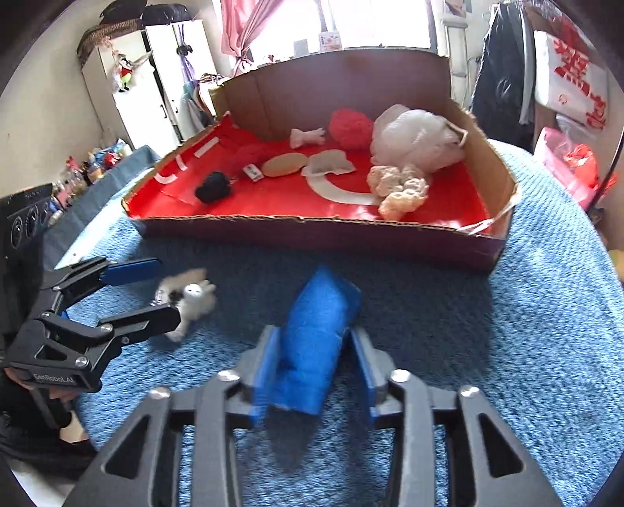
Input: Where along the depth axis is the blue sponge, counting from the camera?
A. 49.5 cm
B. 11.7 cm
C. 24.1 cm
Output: B.
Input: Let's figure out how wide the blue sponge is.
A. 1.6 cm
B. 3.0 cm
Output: B.
